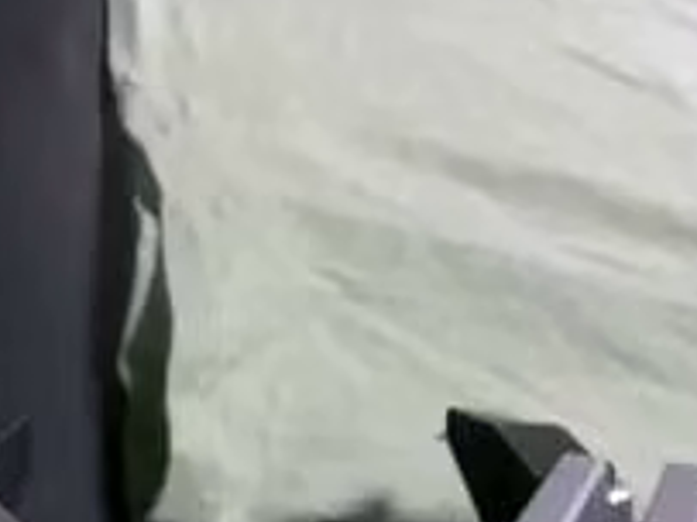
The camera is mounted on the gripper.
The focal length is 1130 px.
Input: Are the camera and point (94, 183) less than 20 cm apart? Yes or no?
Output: No.
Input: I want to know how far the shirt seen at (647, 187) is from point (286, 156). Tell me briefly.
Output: Approximately 13.0 cm.
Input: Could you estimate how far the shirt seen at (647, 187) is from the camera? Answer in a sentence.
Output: The depth is 39.2 cm.
